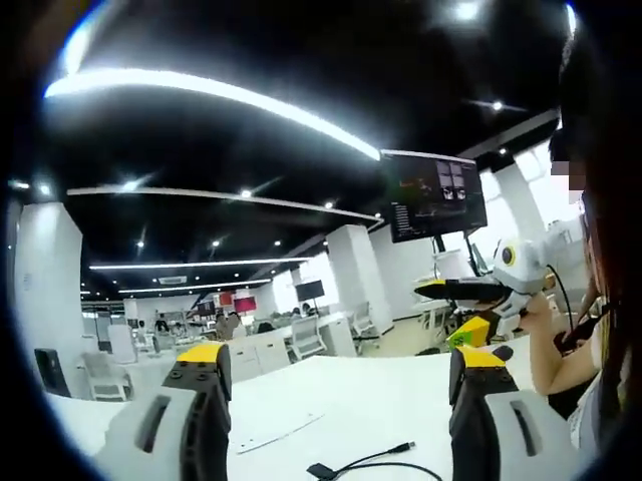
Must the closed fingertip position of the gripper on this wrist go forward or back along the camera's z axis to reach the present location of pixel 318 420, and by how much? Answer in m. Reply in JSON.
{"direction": "forward", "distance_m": 0.307}

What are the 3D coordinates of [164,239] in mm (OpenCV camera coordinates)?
(-3461, -158, 3221)

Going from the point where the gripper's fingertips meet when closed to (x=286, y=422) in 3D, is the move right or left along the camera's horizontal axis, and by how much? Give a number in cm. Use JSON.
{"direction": "left", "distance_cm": 13.8}

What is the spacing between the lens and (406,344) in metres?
2.947

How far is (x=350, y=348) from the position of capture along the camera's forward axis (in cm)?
301.5

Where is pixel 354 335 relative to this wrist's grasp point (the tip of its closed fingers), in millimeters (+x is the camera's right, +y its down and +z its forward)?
(312, 1429, 3251)

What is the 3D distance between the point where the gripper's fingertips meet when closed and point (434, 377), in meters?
0.592

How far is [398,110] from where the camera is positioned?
83.19 inches

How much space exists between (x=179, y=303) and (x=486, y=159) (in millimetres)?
9234

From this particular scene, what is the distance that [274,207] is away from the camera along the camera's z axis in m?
3.663

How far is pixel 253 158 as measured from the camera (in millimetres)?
2373

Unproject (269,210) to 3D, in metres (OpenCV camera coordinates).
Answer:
(-1.227, -0.677, 3.716)

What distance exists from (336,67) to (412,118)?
1.306 metres

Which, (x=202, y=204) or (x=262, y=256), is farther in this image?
(x=262, y=256)

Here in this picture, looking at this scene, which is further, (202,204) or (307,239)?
(307,239)

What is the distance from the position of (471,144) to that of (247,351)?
4689mm

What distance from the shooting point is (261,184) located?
2.884 m

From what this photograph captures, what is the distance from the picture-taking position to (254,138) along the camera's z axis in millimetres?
2090

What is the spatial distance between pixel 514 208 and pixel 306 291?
4.653 meters

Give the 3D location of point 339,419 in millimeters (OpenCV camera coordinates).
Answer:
(8, 448, 421)

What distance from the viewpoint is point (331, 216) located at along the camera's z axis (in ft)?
15.037

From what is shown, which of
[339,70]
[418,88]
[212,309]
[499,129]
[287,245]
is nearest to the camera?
[339,70]

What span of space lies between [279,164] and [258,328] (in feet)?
8.897

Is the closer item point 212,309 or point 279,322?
point 279,322

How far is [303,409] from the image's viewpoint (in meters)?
0.509

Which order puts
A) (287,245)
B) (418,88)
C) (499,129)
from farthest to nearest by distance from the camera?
(287,245) → (499,129) → (418,88)

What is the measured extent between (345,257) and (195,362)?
451.5 cm
